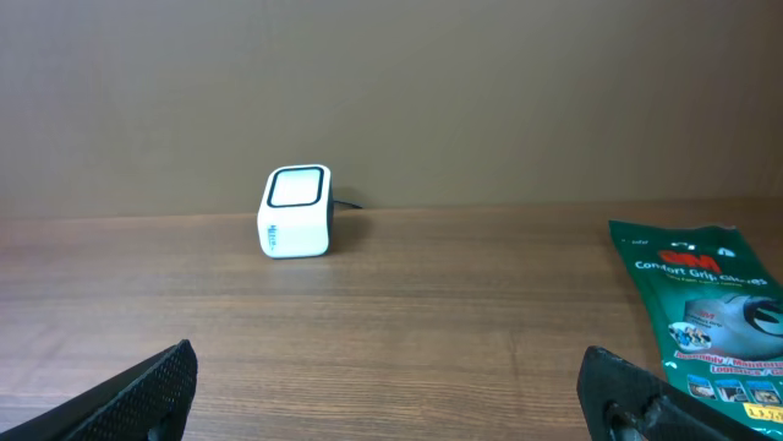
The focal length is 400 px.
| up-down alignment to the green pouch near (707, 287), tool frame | down: 15.3 centimeters |
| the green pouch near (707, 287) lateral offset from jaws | right: 31.7 centimeters |
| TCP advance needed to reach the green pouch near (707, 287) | 25.9 centimeters |
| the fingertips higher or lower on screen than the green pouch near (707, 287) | lower |
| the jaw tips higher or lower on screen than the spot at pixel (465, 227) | lower |
